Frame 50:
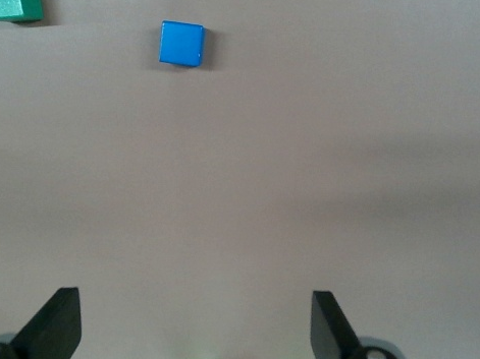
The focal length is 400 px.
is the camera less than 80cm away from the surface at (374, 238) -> Yes
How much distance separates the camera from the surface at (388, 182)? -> Approx. 58.1cm
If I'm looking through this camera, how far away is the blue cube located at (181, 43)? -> Approx. 47.5cm
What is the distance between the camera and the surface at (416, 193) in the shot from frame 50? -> Approx. 58.6cm
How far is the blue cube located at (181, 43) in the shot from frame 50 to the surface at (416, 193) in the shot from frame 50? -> Approx. 39.7cm
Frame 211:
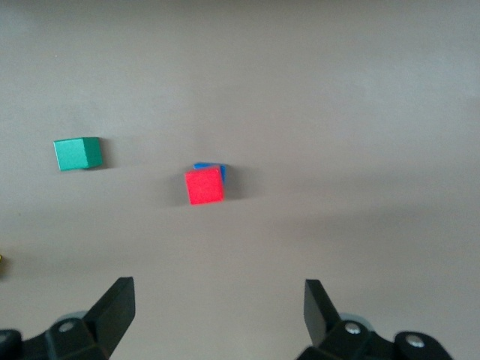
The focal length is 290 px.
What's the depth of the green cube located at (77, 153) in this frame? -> Approx. 46.6cm
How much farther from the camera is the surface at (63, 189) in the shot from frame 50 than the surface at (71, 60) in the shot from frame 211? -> 9.7cm
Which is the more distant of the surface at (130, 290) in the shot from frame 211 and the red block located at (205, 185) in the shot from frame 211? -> The red block located at (205, 185) in the shot from frame 211
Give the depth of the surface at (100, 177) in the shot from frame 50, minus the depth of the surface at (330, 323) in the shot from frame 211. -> 46.8cm
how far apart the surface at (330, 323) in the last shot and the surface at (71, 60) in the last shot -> Approx. 56.3cm
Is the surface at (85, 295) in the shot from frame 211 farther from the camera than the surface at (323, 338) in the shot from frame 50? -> Yes
